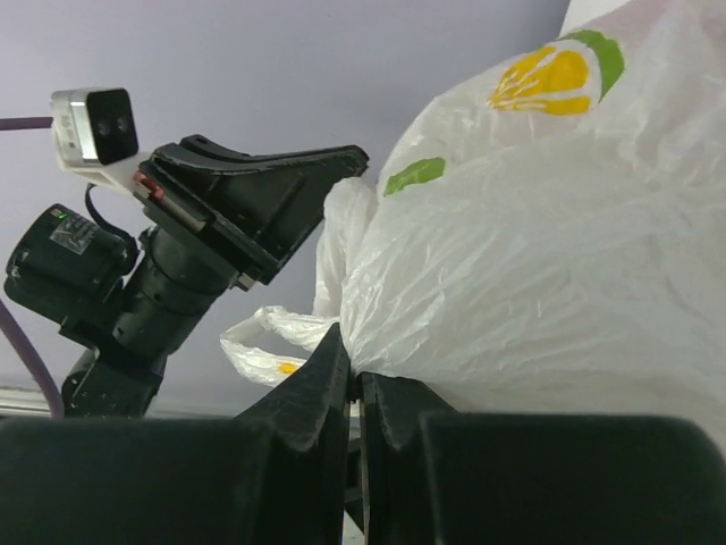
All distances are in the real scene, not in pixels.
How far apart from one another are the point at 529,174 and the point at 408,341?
6.9cm

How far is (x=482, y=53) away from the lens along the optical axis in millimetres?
526

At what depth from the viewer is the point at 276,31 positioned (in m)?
0.516

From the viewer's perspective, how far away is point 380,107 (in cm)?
55.8

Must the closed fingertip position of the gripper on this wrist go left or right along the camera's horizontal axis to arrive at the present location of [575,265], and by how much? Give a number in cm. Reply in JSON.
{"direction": "right", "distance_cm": 5.5}

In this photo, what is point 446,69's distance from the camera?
1.758 feet

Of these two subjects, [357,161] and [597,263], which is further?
[357,161]

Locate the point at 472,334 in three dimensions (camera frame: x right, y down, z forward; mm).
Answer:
(26, 14, 115)

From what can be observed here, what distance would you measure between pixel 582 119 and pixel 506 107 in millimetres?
30

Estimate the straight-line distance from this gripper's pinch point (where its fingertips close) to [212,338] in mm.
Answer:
636

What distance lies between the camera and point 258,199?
0.292m

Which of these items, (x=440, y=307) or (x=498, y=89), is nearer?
(x=440, y=307)

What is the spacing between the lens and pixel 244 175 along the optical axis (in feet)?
0.940

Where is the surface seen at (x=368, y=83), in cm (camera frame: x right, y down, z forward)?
(0.6, -21.0, 54.5)

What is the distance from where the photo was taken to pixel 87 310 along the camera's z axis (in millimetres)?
330

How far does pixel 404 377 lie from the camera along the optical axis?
10.4 centimetres

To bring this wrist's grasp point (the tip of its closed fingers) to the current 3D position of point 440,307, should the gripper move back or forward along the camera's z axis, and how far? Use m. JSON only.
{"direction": "back", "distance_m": 0.030}

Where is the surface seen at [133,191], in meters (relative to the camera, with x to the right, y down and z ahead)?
(-0.137, -0.048, 0.293)

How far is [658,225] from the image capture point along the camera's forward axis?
12.9cm

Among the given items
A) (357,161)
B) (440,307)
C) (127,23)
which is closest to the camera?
(440,307)

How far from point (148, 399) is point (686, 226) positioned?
0.365 meters

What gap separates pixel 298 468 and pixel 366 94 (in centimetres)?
55.1

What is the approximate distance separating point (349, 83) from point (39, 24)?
33.2cm

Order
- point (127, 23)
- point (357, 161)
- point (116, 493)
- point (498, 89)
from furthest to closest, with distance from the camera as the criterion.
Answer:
point (127, 23)
point (357, 161)
point (498, 89)
point (116, 493)

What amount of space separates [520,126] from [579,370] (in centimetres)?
10.1

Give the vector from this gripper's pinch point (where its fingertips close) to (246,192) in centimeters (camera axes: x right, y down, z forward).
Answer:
(-6.6, -6.5, 14.1)

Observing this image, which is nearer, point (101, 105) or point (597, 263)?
point (597, 263)
